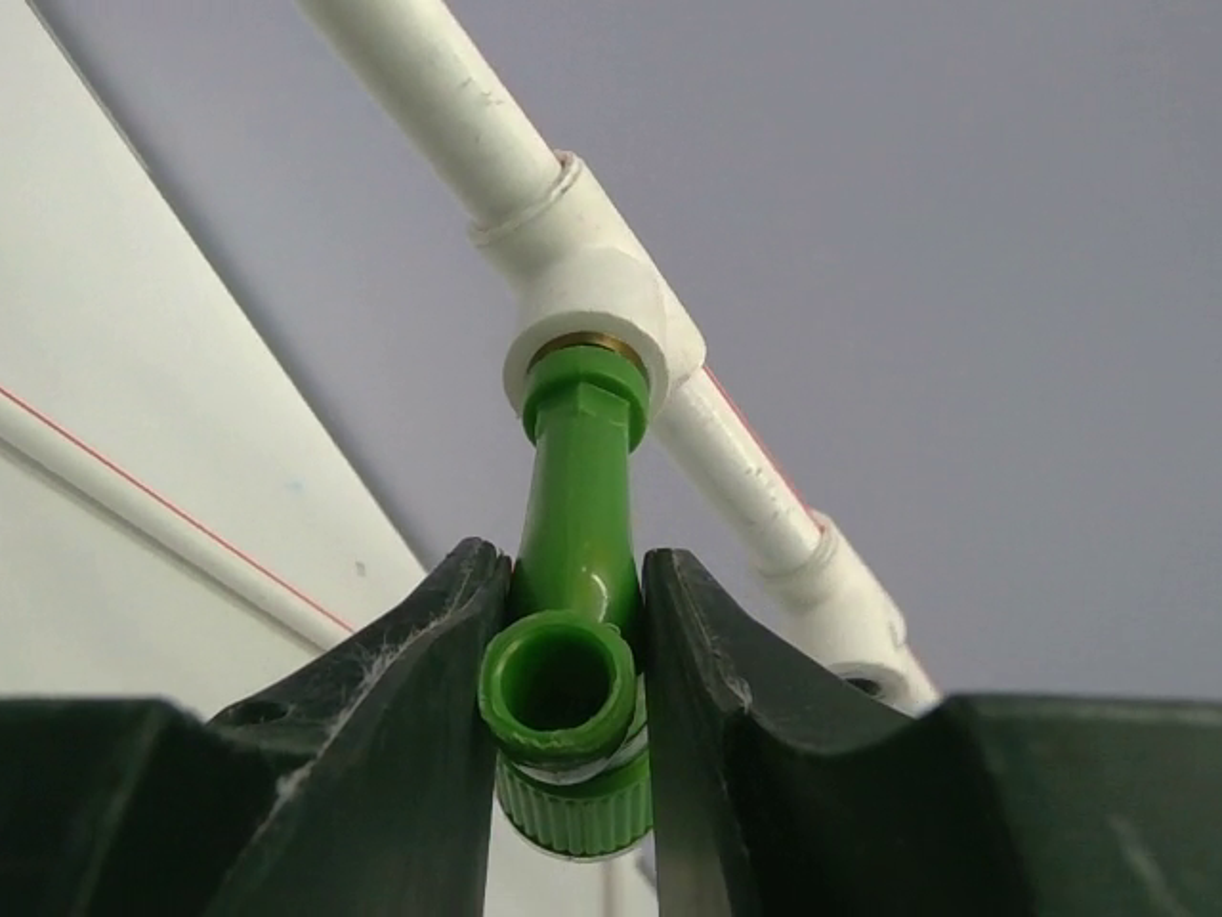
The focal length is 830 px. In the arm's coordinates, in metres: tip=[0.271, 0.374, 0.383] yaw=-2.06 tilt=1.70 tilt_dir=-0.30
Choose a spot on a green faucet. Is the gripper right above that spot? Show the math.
Green faucet: at (573, 631)
Spot straight below the gripper: (575, 555)
Error right in the image ~ -0.015 m
Error up in the image ~ -0.034 m
Image right, in the arm's axes = (cos(yaw), sin(yaw)) = (cos(-2.06), sin(-2.06)) = (-0.470, -0.883)
Image up, in the arm's axes = (-sin(yaw), cos(yaw)) = (0.883, -0.470)
Move = error right * image right + error up * image up = -0.015 * (-0.470, -0.883) + (-0.034) * (0.883, -0.470) = (-0.023, 0.029) m
Target = tip + move = (0.271, 0.374) + (-0.023, 0.029) = (0.248, 0.403) m
Distance to move = sqrt((-0.023)**2 + 0.029**2) = 0.037 m
Lined up (within 0.02 m)? 0.037 >= 0.02, so no
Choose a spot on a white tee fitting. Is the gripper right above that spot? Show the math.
White tee fitting: at (598, 325)
Spot straight below the gripper: (575, 555)
Error right in the image ~ -0.014 m (measured in the arm's xy plane; from this camera angle, the point appears right of the landing spot)
Error up in the image ~ 0.050 m
Image right, in the arm's axes = (cos(yaw), sin(yaw)) = (cos(-2.06), sin(-2.06)) = (-0.470, -0.883)
Image up, in the arm's axes = (-sin(yaw), cos(yaw)) = (0.883, -0.470)
Move = error right * image right + error up * image up = -0.014 * (-0.470, -0.883) + 0.050 * (0.883, -0.470) = (0.051, -0.011) m
Target = tip + move = (0.271, 0.374) + (0.051, -0.011) = (0.322, 0.363) m
Distance to move = sqrt(0.051**2 + (-0.011)**2) = 0.052 m
Lined up (within 0.02 m)? 0.052 >= 0.02, so no
